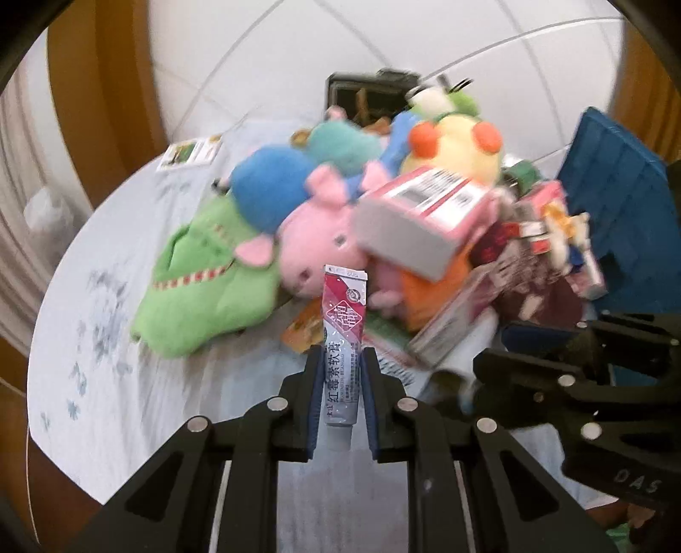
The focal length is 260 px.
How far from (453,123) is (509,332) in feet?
1.020

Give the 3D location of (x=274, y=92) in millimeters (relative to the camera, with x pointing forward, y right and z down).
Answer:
(573, -182, -551)

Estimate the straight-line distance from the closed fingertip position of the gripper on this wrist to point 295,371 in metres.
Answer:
0.151

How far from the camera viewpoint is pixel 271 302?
0.828ft

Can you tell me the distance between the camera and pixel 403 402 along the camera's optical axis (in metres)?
0.080

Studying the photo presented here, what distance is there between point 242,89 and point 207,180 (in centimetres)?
34.8

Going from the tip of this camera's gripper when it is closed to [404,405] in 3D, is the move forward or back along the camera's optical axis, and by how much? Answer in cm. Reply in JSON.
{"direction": "back", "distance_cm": 5.2}

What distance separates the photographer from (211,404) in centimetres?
23.4

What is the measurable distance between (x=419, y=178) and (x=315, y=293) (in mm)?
155

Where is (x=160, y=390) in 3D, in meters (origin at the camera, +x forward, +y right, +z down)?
(0.233, -0.206, 0.119)

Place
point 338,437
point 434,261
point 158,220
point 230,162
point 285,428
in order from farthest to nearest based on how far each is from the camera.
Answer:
point 230,162 → point 158,220 → point 434,261 → point 338,437 → point 285,428

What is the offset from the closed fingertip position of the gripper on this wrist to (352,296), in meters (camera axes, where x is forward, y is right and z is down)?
(0.003, 0.007, -0.030)

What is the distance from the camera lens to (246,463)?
0.053 m

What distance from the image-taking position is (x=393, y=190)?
0.727 ft

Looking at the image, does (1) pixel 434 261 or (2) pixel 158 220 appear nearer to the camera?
(1) pixel 434 261

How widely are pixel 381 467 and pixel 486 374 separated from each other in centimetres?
16.8

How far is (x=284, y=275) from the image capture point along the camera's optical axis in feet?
0.790

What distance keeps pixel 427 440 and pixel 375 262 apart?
218mm

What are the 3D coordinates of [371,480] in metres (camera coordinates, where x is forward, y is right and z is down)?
(0.201, 0.032, 0.186)

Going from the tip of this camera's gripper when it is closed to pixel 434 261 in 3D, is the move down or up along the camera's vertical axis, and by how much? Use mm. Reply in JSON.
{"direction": "up", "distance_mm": 56}

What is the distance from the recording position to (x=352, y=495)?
0.191 metres

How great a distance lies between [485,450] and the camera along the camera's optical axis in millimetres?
55

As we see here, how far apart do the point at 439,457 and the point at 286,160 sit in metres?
0.292

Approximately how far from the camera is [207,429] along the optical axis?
64mm

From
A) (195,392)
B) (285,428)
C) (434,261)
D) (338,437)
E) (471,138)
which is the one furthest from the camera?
(471,138)

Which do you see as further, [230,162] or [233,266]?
[230,162]

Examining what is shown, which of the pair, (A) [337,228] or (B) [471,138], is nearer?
(A) [337,228]
